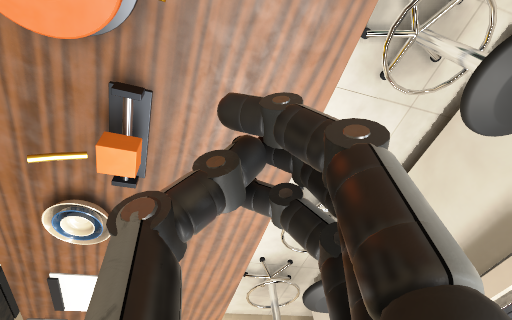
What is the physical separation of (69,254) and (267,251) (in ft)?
5.32

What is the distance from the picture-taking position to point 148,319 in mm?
64

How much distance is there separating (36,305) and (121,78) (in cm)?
110.3

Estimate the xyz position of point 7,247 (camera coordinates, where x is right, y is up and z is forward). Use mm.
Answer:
(-803, -283, 896)

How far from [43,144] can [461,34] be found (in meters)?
1.77

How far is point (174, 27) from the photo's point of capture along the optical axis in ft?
1.81

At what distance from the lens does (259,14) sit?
552 mm

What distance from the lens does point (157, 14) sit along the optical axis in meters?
0.54

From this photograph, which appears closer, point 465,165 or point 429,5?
point 429,5

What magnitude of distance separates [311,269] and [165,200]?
107.26 inches

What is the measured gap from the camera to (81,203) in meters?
0.76

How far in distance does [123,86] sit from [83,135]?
0.20m

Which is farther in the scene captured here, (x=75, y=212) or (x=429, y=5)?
(x=429, y=5)

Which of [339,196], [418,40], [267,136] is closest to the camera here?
[339,196]

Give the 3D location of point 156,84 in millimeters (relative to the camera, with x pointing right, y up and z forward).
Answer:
(-222, 168, 618)

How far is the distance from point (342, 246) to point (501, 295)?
4.953 feet

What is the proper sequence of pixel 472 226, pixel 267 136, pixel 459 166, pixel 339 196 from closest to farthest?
1. pixel 339 196
2. pixel 267 136
3. pixel 472 226
4. pixel 459 166

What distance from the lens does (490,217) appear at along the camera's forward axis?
124.9 centimetres

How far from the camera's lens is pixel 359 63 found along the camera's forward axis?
4.603ft

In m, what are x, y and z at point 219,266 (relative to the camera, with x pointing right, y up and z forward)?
(-0.142, -0.415, 1.081)

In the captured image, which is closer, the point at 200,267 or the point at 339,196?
the point at 339,196

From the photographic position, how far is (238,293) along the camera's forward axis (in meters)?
2.71

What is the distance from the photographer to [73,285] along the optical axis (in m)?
1.05
